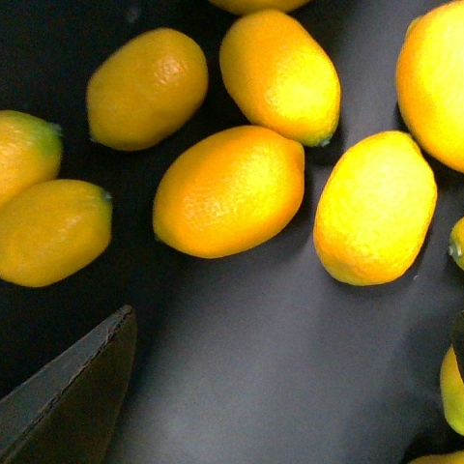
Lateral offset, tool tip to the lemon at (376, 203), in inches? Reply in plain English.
Seen from the wrist camera, the lemon at (376, 203) is offset from the fingertips by 1.6 in to the right.
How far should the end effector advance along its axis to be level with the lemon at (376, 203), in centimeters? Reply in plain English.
Along the gripper's pointing direction, the lemon at (376, 203) lies ahead of the fingertips by 7.6 cm.
